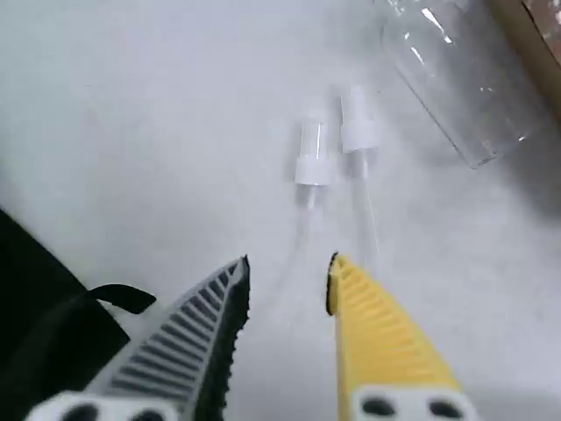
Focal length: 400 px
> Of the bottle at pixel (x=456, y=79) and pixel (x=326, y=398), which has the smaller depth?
Should be the bottle at pixel (x=456, y=79).
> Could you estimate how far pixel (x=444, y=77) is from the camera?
Approximately 21.7 centimetres.
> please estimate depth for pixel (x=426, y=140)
Around 22.5 centimetres.
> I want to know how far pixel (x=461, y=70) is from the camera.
21.5 centimetres from the camera.
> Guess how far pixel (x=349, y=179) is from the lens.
Estimated at 23.9 centimetres.
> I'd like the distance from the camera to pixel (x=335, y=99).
Looks like 23.1 centimetres.
